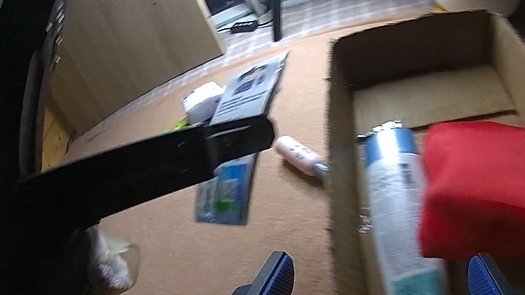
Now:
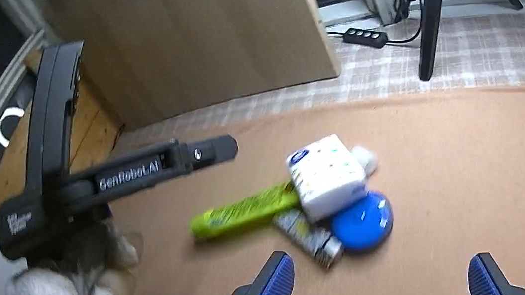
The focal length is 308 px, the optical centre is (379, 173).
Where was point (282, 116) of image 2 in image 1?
[187, 85]
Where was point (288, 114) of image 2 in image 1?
[190, 83]
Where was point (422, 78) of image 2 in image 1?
[275, 40]
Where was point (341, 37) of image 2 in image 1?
[229, 30]
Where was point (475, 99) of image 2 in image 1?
[305, 42]
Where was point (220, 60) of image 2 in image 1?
[145, 58]
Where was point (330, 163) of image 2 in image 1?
[205, 91]
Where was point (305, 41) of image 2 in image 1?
[199, 32]
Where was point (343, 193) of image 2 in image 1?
[208, 102]
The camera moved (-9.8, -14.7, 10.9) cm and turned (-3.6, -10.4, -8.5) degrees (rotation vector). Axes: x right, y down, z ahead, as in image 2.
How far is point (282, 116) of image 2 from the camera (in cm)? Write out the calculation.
Same point in image 1: (187, 85)
Lens distortion: too large to triangulate
Estimated depth ≈ 36.1 cm
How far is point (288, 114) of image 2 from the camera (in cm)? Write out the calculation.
Same point in image 1: (190, 83)
Lens distortion: too large to triangulate
Estimated depth ≈ 36.0 cm
